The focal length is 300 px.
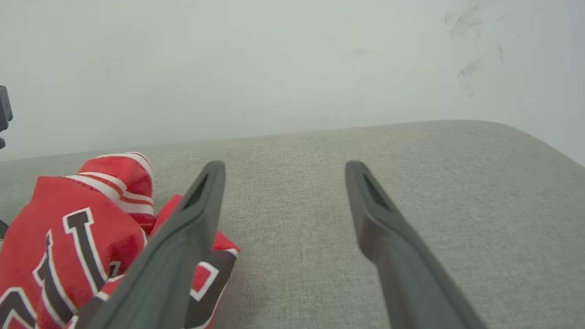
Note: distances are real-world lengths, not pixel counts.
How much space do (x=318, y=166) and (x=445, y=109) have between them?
408 mm

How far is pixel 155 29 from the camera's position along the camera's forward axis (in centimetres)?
51.9

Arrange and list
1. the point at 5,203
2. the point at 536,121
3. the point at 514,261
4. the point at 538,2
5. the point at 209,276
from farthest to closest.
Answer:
the point at 536,121
the point at 538,2
the point at 5,203
the point at 514,261
the point at 209,276

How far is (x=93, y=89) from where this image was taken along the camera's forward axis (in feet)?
1.862

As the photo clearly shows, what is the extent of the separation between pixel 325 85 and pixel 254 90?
139 mm

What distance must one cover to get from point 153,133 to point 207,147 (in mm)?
272

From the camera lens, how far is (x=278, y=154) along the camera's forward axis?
14.74 inches

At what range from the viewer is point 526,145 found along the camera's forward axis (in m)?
0.375

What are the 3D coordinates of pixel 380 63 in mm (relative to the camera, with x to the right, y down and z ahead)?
(164, -190, 564)

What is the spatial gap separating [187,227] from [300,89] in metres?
0.532

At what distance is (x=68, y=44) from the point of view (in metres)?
0.523

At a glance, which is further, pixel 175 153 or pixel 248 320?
pixel 175 153

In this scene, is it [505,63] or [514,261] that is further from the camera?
[505,63]

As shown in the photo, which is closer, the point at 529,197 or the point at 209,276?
the point at 209,276

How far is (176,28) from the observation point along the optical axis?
51.9 cm

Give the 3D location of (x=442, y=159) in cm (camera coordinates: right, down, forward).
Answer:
(16.8, -0.6, 34.3)

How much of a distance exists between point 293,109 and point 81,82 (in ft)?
1.381

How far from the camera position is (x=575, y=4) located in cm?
52.2

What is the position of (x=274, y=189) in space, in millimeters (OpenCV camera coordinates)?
(-19, 25, 306)

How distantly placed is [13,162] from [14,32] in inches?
10.62

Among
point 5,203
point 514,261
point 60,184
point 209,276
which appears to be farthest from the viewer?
point 5,203

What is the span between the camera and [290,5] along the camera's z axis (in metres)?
0.508

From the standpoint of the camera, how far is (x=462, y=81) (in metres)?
0.587
